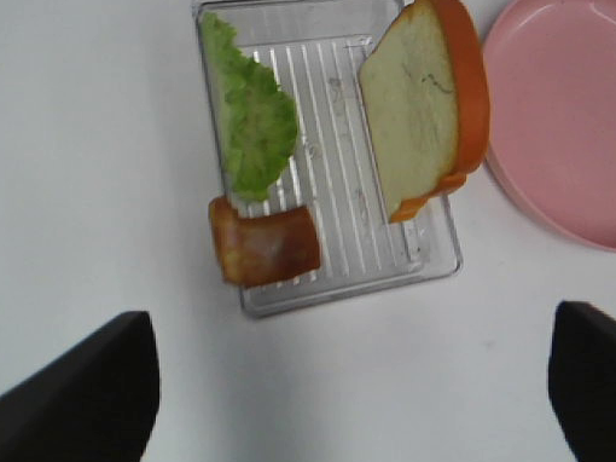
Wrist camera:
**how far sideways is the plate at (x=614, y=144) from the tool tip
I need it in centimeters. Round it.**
right 20 cm

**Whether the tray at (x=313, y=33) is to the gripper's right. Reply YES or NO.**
NO

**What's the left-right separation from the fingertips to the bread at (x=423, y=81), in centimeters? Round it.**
right 4 cm

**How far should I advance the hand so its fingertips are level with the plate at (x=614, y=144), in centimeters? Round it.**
33 cm

